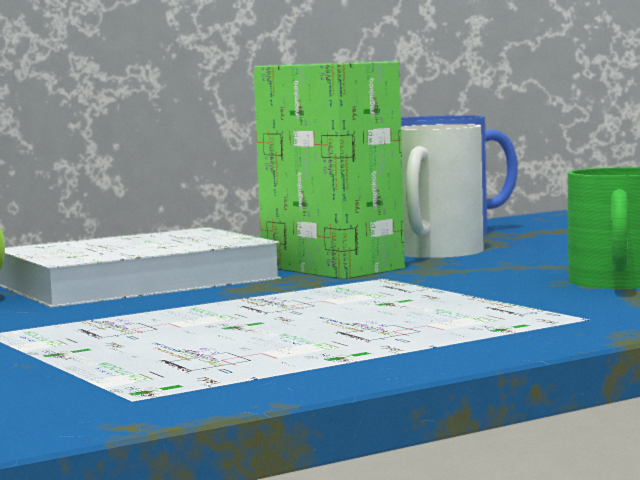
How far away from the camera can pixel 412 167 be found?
40.56 inches

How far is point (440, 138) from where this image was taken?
1.056 meters

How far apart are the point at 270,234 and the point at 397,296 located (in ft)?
0.559

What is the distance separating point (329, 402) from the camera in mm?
625

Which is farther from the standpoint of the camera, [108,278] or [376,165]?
[376,165]

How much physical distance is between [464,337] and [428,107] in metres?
3.750

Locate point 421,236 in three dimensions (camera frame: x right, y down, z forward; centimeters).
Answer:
(8.1, -0.3, 106.9)

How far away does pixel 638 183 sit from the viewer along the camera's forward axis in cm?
88.7

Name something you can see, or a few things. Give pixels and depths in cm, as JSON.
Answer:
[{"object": "book", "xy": [136, 265], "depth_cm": 93.1}]

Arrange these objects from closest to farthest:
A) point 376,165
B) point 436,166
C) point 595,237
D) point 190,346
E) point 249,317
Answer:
point 190,346 < point 249,317 < point 595,237 < point 376,165 < point 436,166

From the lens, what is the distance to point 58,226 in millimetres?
4803

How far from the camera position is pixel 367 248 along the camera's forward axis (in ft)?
3.241

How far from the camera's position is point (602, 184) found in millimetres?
892

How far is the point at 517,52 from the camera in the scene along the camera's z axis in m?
4.378

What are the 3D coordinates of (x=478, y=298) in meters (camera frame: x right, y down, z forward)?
(0.104, 0.038, 0.879)

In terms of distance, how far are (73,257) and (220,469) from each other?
378 mm

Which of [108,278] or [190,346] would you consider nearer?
[190,346]

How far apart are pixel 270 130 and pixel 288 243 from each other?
8.7 cm
